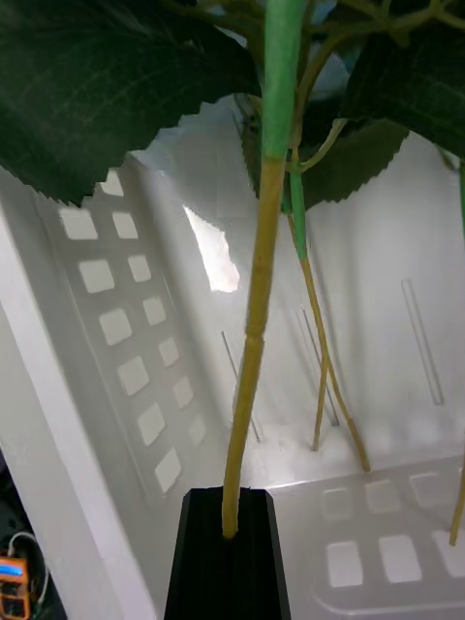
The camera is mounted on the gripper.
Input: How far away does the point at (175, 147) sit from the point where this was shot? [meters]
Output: 0.223
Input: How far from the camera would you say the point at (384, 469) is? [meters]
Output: 0.227
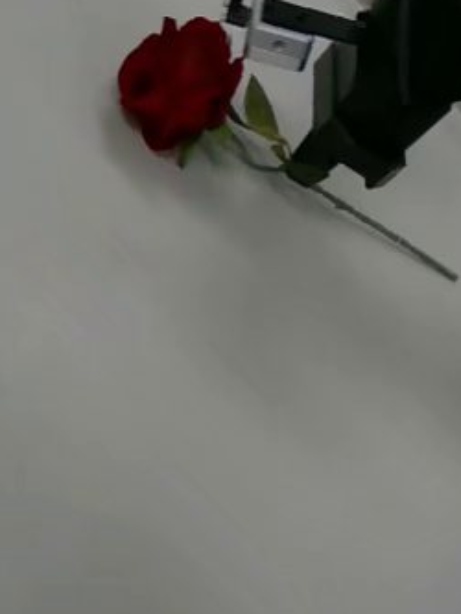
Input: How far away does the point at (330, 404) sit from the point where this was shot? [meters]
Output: 0.487
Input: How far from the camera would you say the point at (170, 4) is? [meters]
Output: 0.582
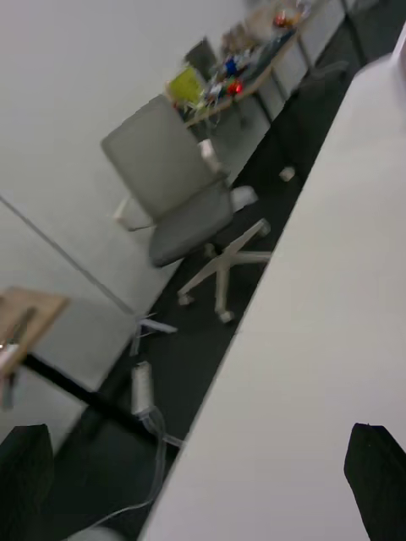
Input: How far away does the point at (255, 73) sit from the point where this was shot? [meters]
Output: 1.863
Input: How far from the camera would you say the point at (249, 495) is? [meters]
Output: 0.339
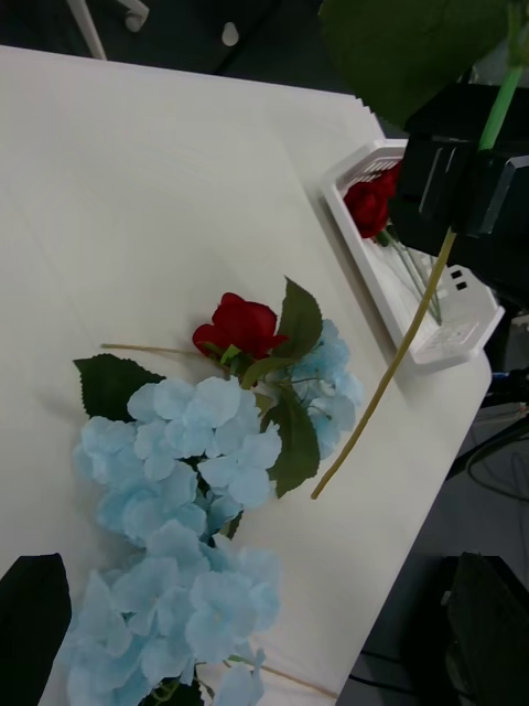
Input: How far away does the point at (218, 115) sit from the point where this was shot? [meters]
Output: 0.580
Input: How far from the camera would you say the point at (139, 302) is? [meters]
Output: 0.414
